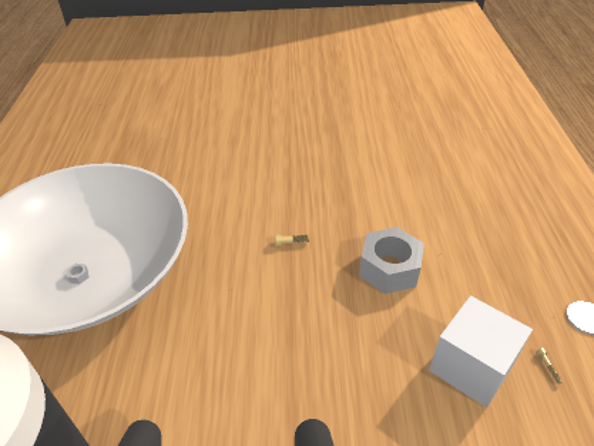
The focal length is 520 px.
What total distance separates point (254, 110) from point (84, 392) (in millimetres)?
312

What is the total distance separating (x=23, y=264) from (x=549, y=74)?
2439 mm

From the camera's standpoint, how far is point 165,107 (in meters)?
0.518

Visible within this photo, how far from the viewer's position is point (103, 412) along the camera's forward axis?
0.288 meters

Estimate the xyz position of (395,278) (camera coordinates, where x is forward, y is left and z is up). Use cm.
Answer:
(33.8, -6.3, -3.6)

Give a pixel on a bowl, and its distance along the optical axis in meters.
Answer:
[61,234], 0.384 meters

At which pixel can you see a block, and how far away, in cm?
(479,349), 27.6 cm

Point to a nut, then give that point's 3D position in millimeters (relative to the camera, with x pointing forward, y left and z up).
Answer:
(393, 248), at (364, -67, -18)

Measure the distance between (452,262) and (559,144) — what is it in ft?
0.592

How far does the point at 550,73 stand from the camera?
7.624ft

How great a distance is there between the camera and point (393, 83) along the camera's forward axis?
21.35 inches

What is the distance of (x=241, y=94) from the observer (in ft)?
1.748

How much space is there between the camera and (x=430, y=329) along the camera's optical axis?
0.327 metres

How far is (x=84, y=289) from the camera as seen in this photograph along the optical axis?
346mm

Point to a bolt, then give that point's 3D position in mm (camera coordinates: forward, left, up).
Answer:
(549, 365), at (305, -144, -82)

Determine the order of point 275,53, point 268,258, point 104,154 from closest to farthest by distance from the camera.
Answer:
1. point 268,258
2. point 104,154
3. point 275,53

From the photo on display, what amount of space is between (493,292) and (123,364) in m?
0.242

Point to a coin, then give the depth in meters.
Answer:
[587, 318], 0.330 meters

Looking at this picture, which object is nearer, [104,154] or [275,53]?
[104,154]

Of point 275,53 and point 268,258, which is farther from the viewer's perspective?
point 275,53

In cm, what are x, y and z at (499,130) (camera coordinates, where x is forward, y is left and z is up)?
(47.9, -18.2, 8.4)

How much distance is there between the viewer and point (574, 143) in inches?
77.07
